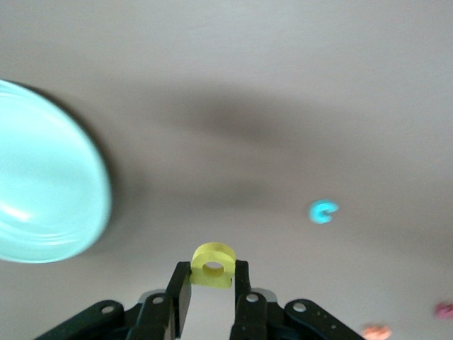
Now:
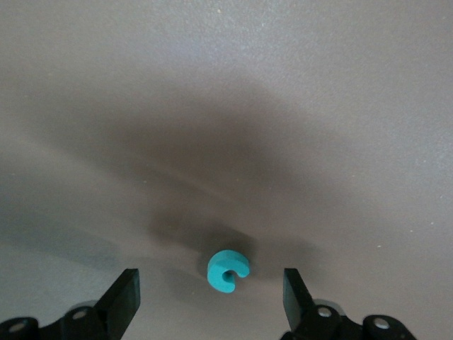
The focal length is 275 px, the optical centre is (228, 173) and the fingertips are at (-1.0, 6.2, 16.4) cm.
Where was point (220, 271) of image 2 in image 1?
[317, 212]
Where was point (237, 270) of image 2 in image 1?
[328, 209]
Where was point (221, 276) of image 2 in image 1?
[319, 214]
